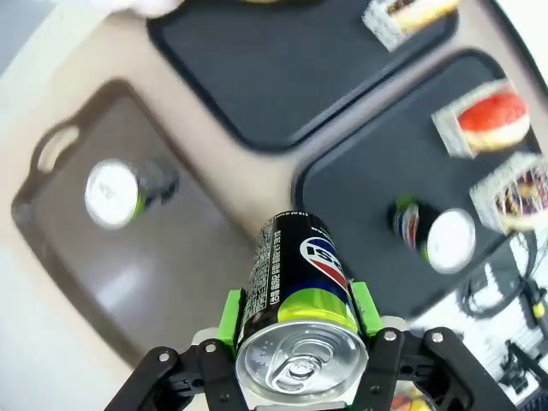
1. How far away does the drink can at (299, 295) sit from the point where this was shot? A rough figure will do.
4 in
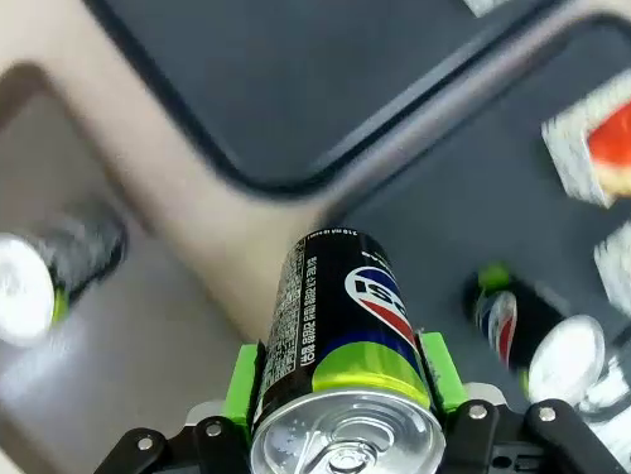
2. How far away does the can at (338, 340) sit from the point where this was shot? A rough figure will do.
5 in
